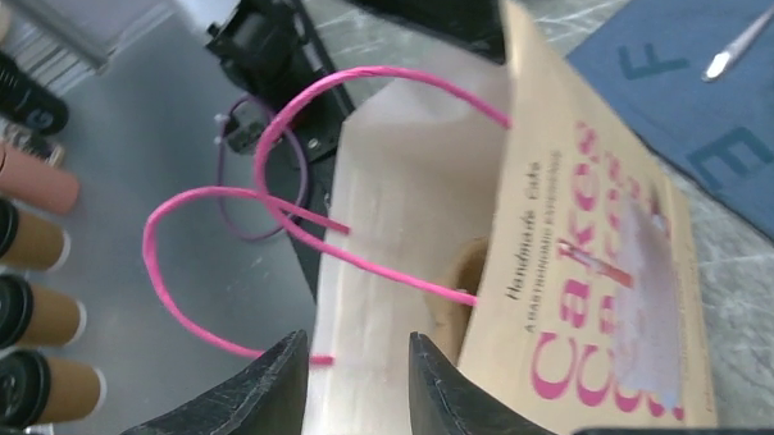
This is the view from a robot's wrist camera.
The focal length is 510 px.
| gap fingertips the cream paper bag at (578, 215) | 0.14 meters |
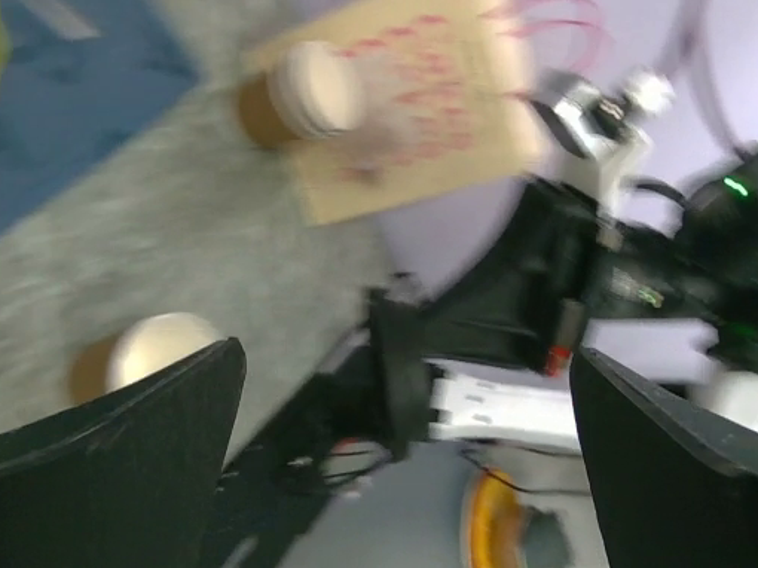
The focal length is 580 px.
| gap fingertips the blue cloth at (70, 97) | 0.44 meters |
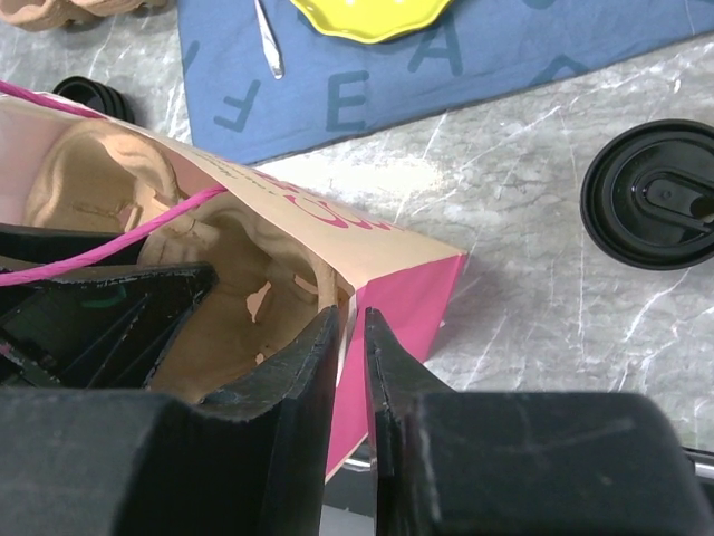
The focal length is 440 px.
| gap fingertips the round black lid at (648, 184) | 0.21 meters |
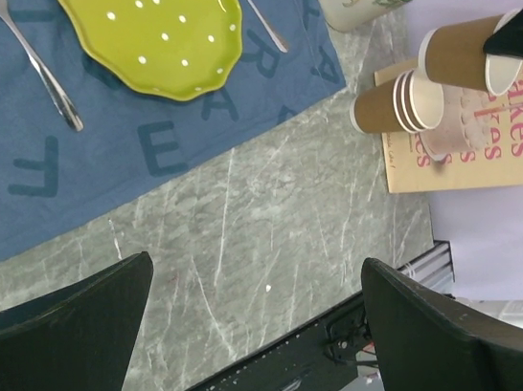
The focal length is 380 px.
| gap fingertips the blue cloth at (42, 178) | 0.27 meters |
